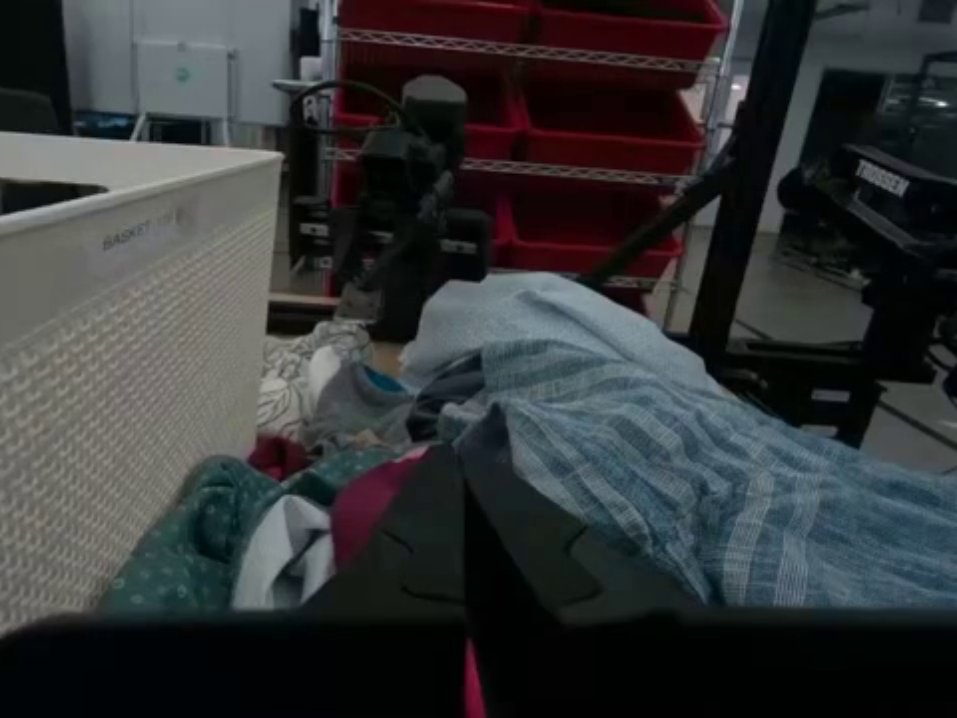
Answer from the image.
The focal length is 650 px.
To be horizontally centred in the photo, the teal garment at pixel (x=176, y=577) would need to move right.
As viewed by the camera, the red garment at pixel (x=278, y=457) sits, relative to the gripper fingers, on the left.
Horizontally, the gripper falls on this side of the grey garment at pixel (x=363, y=405) in the photo: right
